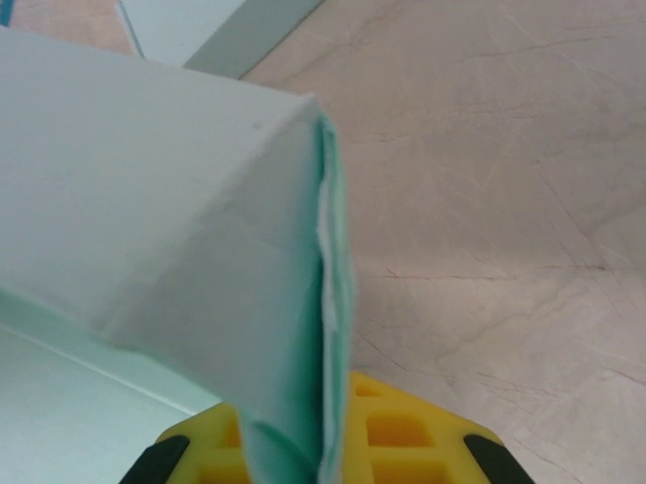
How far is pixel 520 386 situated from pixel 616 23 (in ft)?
0.584

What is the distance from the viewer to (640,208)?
174 mm

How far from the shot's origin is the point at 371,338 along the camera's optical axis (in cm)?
22.5

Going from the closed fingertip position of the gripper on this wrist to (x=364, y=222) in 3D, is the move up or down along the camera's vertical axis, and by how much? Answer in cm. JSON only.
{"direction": "up", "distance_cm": 4.7}

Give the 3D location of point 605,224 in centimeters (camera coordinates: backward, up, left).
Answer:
(-18.0, 0.9, -13.1)

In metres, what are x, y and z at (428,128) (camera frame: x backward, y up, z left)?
(-0.223, 0.065, -0.062)

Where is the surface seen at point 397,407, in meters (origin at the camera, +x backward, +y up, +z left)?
(-0.071, -0.030, -0.014)

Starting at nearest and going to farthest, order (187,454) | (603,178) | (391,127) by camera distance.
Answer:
(187,454) < (603,178) < (391,127)

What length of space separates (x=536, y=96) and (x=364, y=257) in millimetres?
122

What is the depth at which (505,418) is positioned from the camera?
0.190 metres

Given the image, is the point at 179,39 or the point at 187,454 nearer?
the point at 187,454

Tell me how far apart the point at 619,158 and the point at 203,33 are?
24.8 cm

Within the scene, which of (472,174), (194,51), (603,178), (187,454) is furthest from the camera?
(194,51)

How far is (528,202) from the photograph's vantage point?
0.195m

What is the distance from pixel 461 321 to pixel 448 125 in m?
0.106

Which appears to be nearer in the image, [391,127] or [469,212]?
[469,212]

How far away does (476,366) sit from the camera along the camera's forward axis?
7.80 inches

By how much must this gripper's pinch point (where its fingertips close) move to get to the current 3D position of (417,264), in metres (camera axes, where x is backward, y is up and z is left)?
(-0.125, 0.023, -0.053)

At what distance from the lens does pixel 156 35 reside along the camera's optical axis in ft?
0.915

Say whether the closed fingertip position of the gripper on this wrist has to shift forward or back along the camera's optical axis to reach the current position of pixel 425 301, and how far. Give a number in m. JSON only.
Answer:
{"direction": "forward", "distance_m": 0.121}

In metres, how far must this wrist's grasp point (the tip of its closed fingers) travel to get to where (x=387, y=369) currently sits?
0.136

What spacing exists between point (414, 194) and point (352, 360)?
10.1cm

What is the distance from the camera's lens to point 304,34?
0.270 m

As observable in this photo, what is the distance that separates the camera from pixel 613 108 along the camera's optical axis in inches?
7.20

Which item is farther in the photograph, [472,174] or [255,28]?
[255,28]

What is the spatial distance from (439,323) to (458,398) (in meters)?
0.039

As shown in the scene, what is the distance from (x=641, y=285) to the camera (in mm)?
171
